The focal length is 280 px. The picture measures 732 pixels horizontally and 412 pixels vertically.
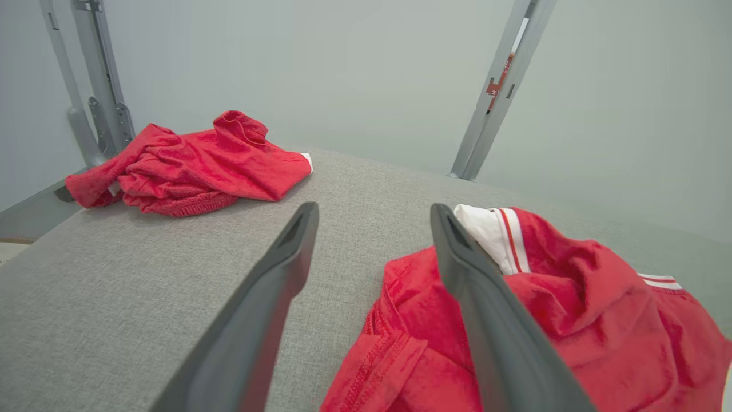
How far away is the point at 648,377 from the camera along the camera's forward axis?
0.20 metres

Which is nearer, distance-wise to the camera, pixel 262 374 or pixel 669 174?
pixel 262 374

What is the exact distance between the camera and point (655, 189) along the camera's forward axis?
0.73m

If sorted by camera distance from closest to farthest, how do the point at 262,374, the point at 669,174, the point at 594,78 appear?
the point at 262,374, the point at 594,78, the point at 669,174

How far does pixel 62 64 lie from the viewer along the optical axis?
64.8cm

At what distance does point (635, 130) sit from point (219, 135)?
910 mm

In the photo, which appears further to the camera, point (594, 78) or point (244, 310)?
point (594, 78)

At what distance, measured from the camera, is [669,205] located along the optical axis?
751 mm

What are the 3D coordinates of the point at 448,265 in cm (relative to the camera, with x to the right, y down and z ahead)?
(2.4, 2.1, 8.3)

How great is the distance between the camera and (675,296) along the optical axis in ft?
0.85

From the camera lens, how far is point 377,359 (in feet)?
0.56

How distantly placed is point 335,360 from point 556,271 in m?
0.21

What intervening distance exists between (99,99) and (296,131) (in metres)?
0.57

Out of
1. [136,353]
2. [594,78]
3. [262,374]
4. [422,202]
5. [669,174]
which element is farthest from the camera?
[669,174]

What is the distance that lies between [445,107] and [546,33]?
0.26m

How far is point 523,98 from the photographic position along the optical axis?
665 millimetres

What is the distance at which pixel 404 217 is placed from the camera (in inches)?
13.26

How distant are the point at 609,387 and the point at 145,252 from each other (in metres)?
0.39

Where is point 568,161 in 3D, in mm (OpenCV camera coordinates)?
(536, -90, 729)

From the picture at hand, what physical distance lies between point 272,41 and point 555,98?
2.284 feet

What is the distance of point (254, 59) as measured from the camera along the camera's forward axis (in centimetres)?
69.9

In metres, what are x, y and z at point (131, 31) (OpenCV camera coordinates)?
(-0.622, -0.432, 0.700)
